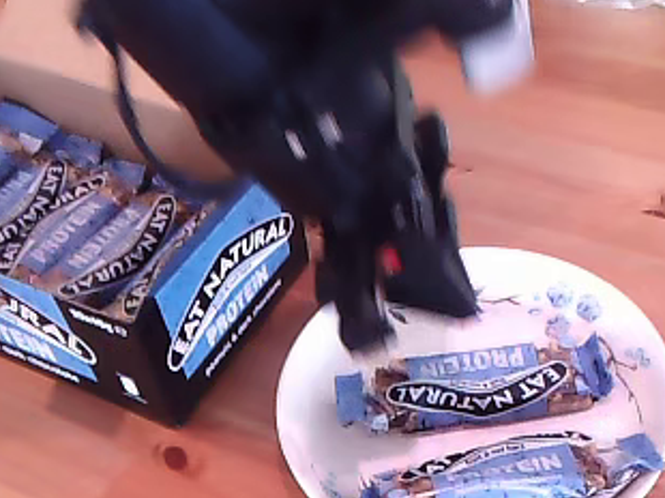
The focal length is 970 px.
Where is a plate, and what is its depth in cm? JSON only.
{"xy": [524, 288], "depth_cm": 53.1}
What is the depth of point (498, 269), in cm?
53.3
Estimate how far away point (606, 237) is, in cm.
57.9
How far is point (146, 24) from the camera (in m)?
0.286
